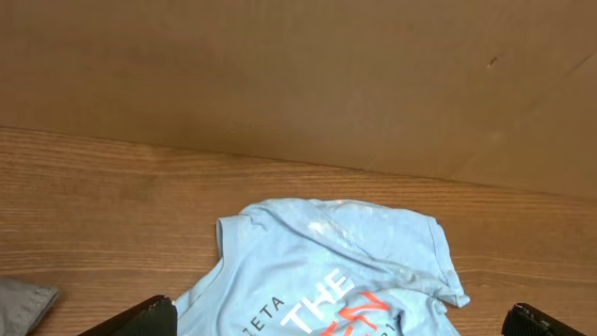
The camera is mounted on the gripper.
Suppose a camera move to centre the grey garment at x=27, y=299 is too small. Which side of centre will the grey garment at x=27, y=299 still be on, left or right?
[A] left
[B] right
A
Where would the grey garment at x=27, y=299 land, top or bottom, once the image is given a quarter-turn clockwise?
[A] bottom
[B] top
B
